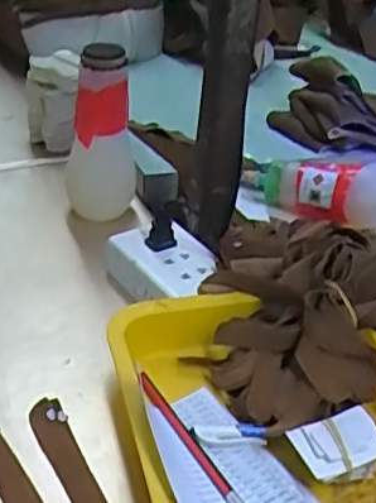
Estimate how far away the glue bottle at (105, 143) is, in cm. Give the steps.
Edge pixels: (100, 42), (100, 222)
Physical size: about 17.5 cm
Size in the image = 222 - 42 = 180 px
Focal length: about 710 px
Depth = focal length * physical size / size in the image = 710 * 17.5 / 180 = 69.0 cm
